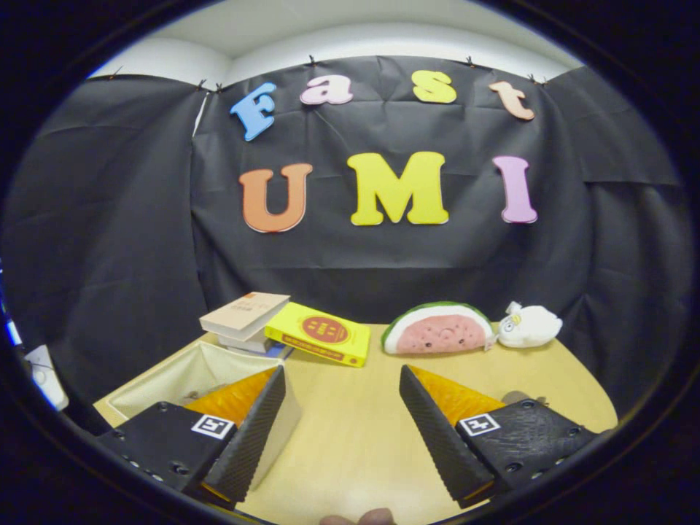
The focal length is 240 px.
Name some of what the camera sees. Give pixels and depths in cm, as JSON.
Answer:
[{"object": "white plush toy", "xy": [529, 325], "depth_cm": 46.9}, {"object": "wooden table", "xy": [349, 430], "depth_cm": 30.9}, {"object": "watermelon-slice plush", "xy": [438, 329], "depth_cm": 53.7}, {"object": "yellow book", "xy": [320, 334], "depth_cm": 56.8}, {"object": "beige fabric storage box", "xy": [181, 375], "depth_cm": 29.8}]

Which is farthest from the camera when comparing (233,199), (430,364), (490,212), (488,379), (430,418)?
(233,199)

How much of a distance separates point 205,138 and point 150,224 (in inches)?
21.41

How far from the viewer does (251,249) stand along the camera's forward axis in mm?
945

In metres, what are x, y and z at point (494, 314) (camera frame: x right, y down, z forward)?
(0.597, 0.244, 0.813)

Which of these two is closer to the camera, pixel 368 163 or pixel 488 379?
pixel 488 379

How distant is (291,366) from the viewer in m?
0.541

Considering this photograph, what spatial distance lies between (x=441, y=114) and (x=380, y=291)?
86.0cm

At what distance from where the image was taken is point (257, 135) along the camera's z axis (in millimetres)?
849

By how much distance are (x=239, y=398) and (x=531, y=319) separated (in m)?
0.679

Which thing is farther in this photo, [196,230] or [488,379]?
[196,230]

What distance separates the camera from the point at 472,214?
762 millimetres

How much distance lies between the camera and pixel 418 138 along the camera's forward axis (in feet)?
2.437

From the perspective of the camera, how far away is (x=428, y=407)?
0.089 meters

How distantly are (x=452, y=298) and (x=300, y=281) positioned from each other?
60.7 centimetres

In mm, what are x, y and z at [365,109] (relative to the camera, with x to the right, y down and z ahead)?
(64, -705, 747)

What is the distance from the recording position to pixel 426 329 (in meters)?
0.545

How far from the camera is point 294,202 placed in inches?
34.77
